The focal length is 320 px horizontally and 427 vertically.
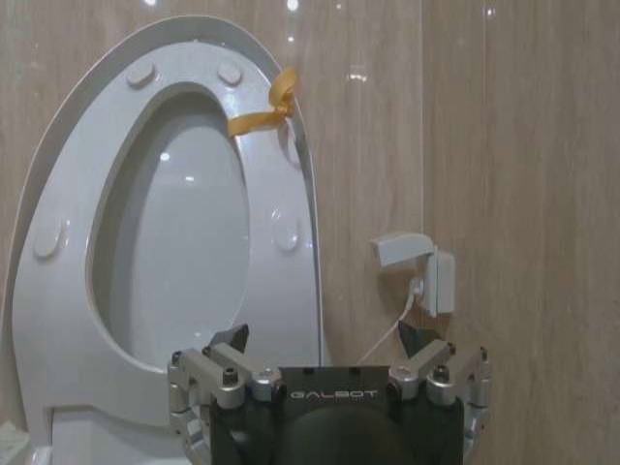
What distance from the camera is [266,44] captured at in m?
0.74

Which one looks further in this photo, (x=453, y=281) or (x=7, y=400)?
(x=453, y=281)

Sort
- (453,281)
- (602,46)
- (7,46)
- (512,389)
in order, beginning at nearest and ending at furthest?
(602,46) < (512,389) < (453,281) < (7,46)

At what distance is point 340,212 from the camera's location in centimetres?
72.7

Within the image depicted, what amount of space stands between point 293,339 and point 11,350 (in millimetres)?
351

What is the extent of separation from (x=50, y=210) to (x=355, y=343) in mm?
567

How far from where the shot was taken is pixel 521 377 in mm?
457

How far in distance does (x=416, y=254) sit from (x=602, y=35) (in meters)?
0.34

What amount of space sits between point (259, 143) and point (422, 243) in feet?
1.12

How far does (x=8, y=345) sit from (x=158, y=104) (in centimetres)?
29.6

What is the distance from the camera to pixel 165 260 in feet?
1.49

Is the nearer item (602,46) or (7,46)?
(602,46)

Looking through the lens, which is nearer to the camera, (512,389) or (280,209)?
(280,209)

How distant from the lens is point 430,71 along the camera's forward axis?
0.76m

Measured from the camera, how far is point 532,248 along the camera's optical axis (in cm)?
43.9

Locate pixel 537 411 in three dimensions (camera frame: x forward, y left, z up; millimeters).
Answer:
(427, -305, -179)

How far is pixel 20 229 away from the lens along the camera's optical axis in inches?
15.83

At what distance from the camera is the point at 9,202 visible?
67.3 cm

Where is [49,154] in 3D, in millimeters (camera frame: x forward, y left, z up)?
(429, 367, 85)

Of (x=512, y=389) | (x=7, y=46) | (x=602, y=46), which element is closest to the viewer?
(x=602, y=46)

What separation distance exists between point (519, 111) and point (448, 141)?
21.7cm

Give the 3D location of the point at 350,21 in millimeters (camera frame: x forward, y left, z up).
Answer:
(758, -85, 391)

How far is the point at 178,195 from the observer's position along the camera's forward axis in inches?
18.42
